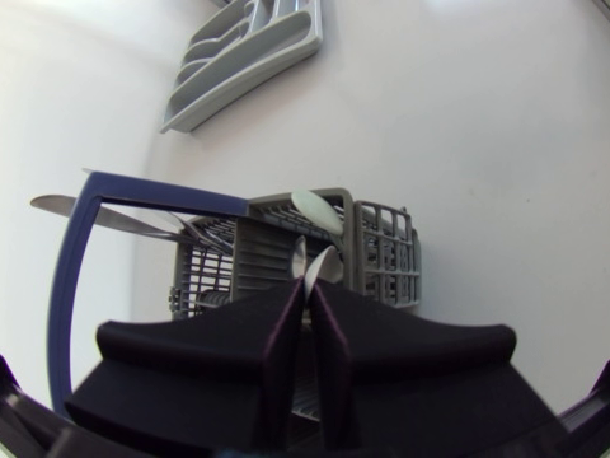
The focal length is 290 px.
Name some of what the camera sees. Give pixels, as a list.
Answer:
- spoon (318,265)

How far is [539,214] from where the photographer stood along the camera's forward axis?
15.5 cm

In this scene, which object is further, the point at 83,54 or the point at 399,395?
the point at 83,54

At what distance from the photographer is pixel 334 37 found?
0.313m

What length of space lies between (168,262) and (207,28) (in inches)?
20.33

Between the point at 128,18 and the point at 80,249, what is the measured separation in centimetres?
92.9

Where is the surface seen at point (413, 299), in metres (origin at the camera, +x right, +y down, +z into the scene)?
(0.065, 0.043, 0.161)

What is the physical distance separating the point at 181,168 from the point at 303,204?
46.8 cm

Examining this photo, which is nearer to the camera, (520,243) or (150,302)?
(520,243)

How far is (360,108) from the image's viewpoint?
0.883 feet

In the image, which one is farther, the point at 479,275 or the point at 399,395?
the point at 479,275

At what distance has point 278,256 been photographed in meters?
0.182

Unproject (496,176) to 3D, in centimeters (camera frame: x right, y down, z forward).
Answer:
(14.4, -3.7, 18.0)

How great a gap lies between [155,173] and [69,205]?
0.494 meters

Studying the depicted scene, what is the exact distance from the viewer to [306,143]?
306 mm

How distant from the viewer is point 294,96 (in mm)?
336

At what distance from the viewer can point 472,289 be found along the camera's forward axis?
0.589 feet

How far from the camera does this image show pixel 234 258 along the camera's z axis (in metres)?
0.158
